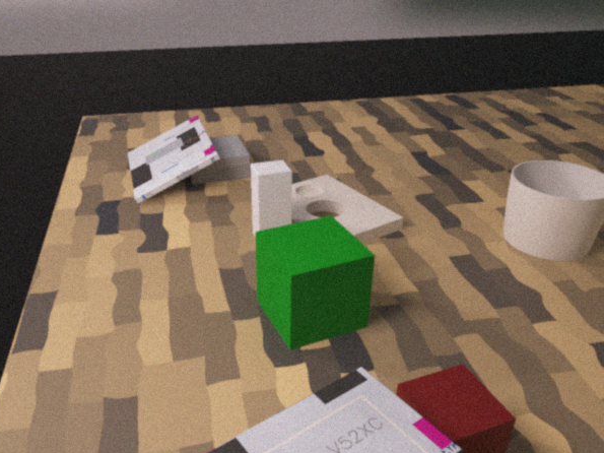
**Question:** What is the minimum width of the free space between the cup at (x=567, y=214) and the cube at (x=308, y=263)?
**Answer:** ~16.4 centimeters

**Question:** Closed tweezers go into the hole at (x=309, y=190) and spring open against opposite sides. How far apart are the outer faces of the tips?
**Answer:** ~2.7 centimeters

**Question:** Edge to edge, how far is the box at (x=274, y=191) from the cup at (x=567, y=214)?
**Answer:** ~18.1 centimeters

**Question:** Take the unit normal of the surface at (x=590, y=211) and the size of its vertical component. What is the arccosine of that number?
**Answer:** ~87 deg

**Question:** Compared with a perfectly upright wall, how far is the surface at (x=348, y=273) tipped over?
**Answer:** ~0 deg

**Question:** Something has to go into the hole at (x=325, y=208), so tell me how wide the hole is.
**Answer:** ~3.5 centimeters

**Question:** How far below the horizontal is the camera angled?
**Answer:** ~29 deg

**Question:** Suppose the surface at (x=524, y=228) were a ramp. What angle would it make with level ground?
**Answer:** ~85 deg

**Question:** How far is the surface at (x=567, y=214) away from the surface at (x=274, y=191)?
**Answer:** ~22.7 centimeters

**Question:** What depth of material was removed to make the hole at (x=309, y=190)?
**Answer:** ~0.5 centimeters

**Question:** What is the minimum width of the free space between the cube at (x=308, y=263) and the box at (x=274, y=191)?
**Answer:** ~6.7 centimeters

